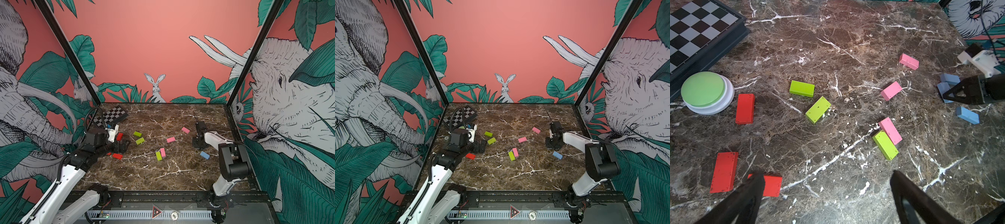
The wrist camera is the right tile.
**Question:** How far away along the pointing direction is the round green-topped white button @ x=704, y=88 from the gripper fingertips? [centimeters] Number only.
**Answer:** 18.1

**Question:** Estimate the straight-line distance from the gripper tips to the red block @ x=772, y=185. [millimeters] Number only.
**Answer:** 201

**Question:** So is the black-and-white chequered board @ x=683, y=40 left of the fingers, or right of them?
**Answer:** left

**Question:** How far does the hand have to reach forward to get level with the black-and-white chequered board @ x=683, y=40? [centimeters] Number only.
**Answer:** 24.4

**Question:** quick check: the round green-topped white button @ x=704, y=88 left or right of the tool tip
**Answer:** left

